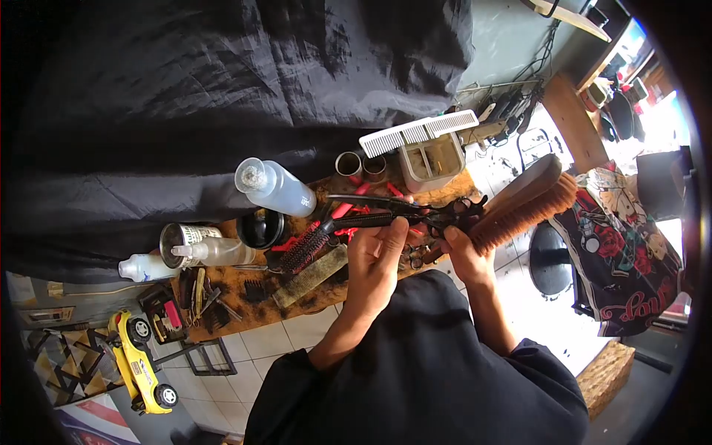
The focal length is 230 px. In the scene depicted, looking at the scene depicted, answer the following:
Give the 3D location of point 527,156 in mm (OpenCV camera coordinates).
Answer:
(1229, -500, 1181)

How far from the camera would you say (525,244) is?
115.5 centimetres

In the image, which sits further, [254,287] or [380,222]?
[254,287]

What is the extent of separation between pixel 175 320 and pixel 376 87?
1.177 metres

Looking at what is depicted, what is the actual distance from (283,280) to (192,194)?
23.9 cm

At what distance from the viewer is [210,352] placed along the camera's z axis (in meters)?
1.381

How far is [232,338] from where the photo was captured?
1379mm

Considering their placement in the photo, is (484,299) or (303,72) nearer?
(303,72)

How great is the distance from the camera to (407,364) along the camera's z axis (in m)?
0.223

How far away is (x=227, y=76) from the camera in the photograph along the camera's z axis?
141mm

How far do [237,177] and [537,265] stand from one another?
162.4cm

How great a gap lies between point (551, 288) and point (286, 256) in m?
1.710

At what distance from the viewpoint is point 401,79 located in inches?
9.91

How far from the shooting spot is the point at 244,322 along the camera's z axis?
0.434 meters

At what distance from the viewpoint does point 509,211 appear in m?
0.173

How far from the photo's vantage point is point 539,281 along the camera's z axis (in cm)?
109.6

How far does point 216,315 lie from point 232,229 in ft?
0.688

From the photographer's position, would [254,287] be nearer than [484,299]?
No

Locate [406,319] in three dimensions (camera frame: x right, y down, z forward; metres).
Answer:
(0.084, 0.139, 0.320)

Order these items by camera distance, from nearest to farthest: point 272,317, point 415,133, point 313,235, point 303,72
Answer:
point 303,72 < point 415,133 < point 313,235 < point 272,317

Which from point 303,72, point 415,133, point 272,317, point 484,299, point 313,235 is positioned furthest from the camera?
point 272,317

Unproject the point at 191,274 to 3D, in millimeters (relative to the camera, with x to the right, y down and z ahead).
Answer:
(-384, 112, 440)

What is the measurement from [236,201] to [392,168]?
0.280m
